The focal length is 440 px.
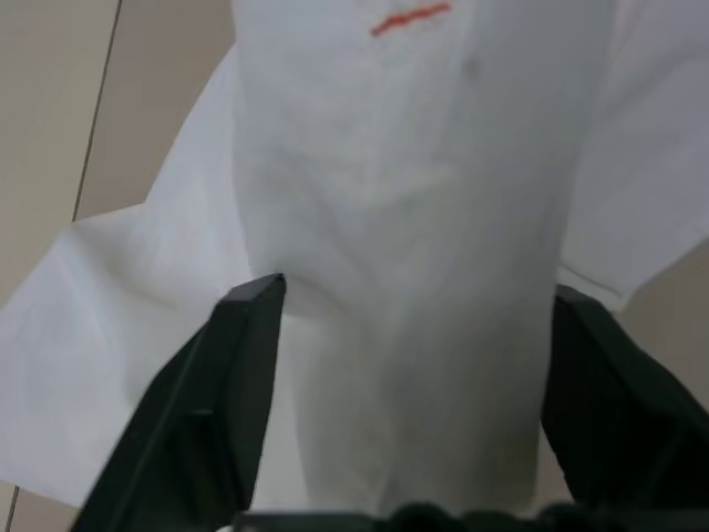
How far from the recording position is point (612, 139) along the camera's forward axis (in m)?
0.133

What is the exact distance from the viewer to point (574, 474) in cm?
7.6

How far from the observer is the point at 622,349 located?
2.74 inches

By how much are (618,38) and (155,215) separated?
182 mm

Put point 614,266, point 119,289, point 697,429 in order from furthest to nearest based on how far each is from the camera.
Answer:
point 119,289 > point 614,266 > point 697,429

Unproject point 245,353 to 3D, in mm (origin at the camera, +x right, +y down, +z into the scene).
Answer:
(-17, 14, 70)

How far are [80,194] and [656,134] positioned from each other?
24.3cm

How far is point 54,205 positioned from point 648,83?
10.24 inches

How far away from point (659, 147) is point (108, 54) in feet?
0.865

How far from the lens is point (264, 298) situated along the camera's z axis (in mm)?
83

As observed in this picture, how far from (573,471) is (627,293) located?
66 millimetres

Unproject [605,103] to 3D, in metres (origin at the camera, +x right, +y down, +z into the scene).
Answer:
(0.080, -0.051, 0.137)

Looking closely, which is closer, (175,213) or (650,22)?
(650,22)

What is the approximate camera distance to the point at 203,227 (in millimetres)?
163

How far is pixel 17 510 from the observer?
0.175 metres

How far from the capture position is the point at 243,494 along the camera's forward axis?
0.232 feet

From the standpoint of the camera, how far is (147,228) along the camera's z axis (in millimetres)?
180

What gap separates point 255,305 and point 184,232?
4.12 inches

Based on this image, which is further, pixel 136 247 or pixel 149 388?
pixel 136 247

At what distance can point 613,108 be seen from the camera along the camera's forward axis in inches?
5.33

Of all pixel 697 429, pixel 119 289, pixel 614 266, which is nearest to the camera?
pixel 697 429

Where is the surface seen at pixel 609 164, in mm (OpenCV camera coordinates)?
(78, -31, 132)

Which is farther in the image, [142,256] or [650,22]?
[142,256]
